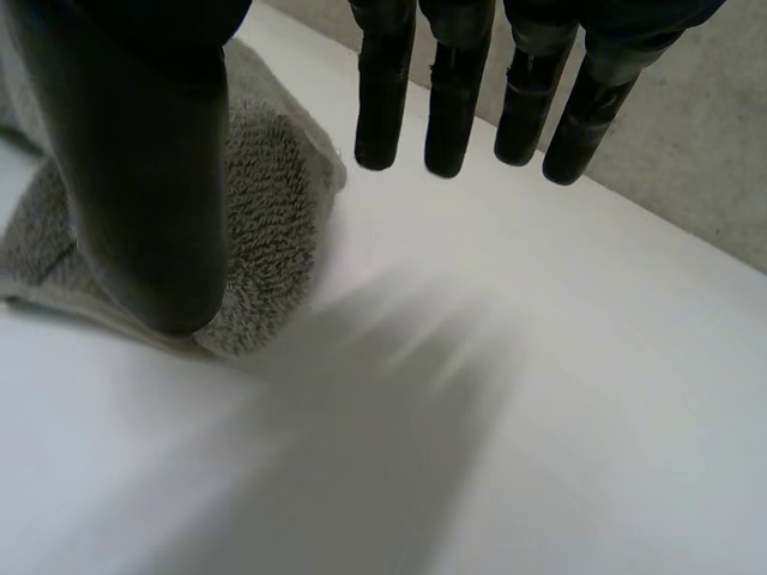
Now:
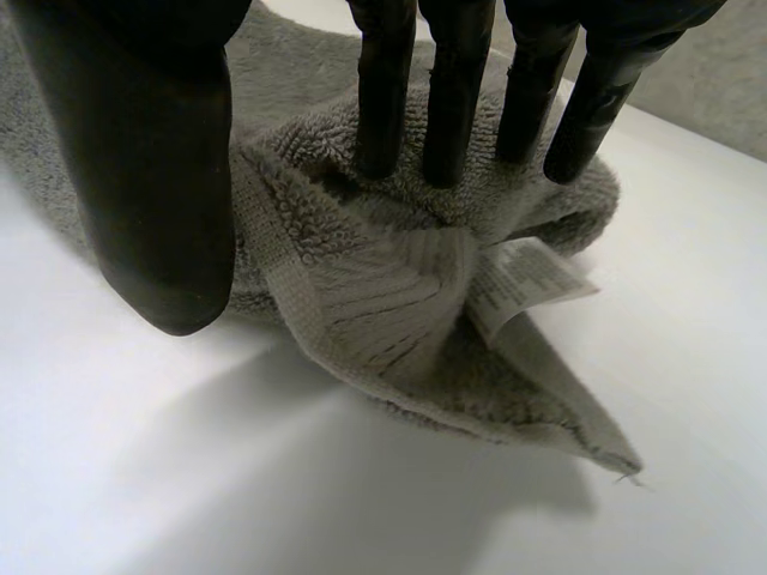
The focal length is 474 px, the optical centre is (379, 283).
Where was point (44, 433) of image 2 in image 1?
out of view
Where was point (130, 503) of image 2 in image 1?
out of view
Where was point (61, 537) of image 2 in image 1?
out of view
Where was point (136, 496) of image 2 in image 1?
out of view
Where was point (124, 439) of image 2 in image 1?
out of view
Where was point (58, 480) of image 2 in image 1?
out of view
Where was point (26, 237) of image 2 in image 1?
out of view
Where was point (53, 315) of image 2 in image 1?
out of view
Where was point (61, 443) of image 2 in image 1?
out of view
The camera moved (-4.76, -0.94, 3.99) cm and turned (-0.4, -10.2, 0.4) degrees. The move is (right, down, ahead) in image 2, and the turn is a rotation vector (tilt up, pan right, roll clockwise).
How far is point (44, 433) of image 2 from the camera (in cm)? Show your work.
In image 1: out of view, so can't triangulate
Estimated depth ≈ 25.5 cm
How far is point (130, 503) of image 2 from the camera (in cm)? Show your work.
In image 1: out of view, so can't triangulate
Estimated depth ≈ 23.9 cm
